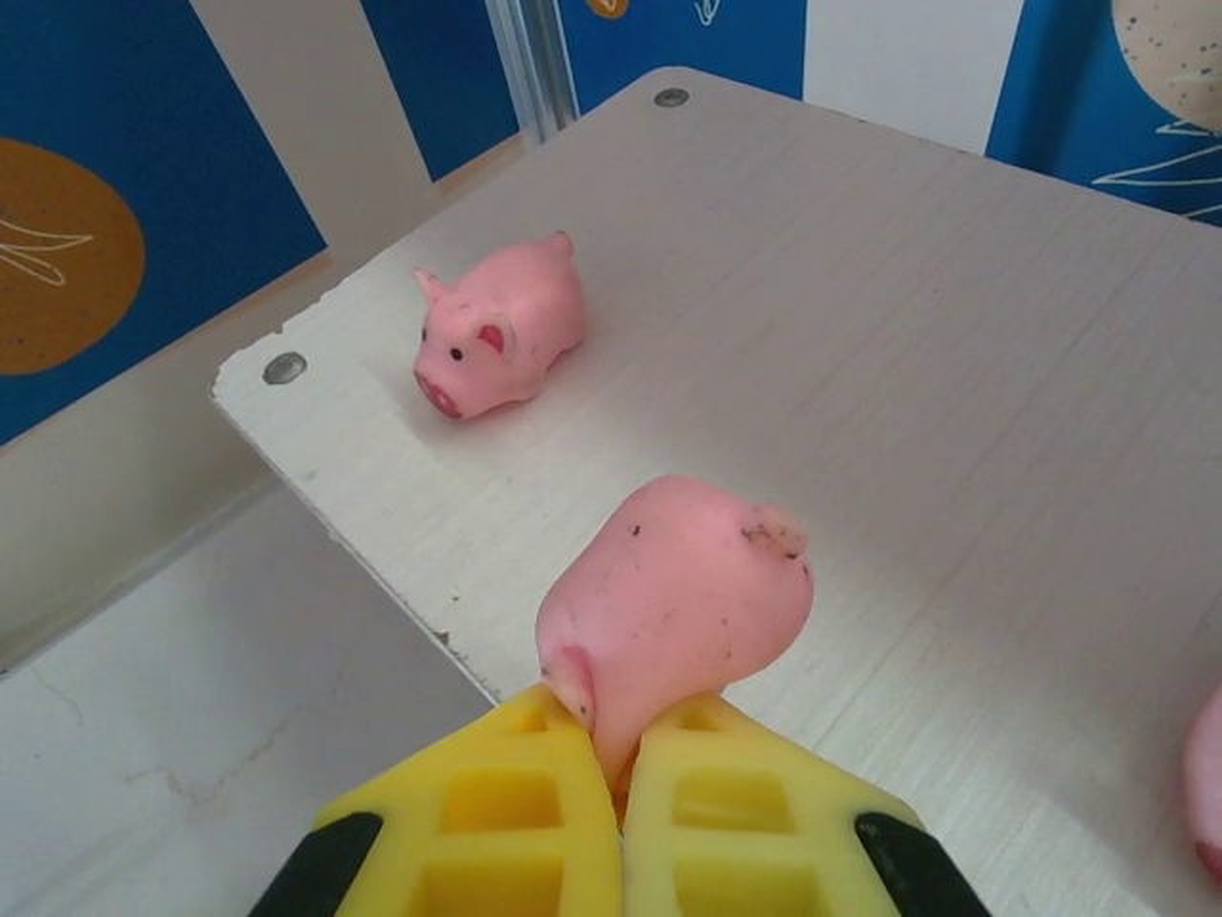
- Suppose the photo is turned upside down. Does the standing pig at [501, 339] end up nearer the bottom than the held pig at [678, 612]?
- yes
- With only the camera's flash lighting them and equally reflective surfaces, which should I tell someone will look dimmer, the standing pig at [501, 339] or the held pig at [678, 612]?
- the standing pig
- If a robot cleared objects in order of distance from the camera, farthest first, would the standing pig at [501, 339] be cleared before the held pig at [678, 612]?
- yes
